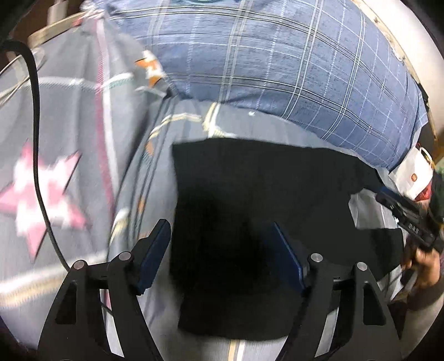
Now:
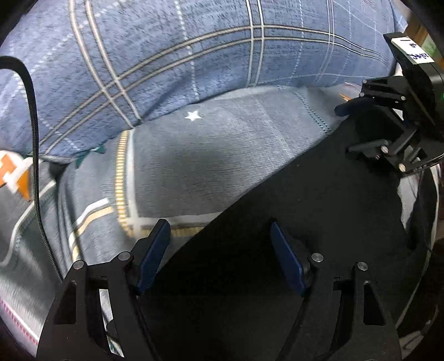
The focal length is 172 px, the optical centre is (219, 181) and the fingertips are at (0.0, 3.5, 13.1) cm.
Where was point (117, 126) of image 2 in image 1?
[213, 96]
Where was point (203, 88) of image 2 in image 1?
[261, 104]
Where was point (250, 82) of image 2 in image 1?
[284, 115]
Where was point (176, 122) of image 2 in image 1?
[242, 112]
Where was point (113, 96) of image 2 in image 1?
[225, 82]
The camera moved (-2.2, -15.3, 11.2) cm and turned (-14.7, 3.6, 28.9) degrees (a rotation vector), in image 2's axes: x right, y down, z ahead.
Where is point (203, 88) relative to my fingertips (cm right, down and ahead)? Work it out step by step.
Same point in image 1: (261, 104)
Lens distortion: too large to triangulate
Depth by eye ≈ 15.9 cm
Right of the camera ≈ -1.7 cm
Down from the camera ≈ -9.7 cm
Offset = (right, down, depth) − fingertips = (-1.7, -9.7, 15.9) − (0.0, 3.5, 13.1) = (-1.7, -13.2, 2.8) cm
Between the fingers? no
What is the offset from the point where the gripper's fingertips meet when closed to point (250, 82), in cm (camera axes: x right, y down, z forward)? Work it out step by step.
Same point in image 1: (284, 115)
Lens distortion: too large to triangulate
Depth by eye ≈ 17.6 cm
Right of the camera ≈ 3.7 cm
Down from the camera ≈ -11.8 cm
Offset = (right, down, depth) − fingertips = (3.7, -11.8, 17.6) − (0.0, 3.5, 13.1) = (3.7, -15.3, 4.5) cm
Between the fingers? no
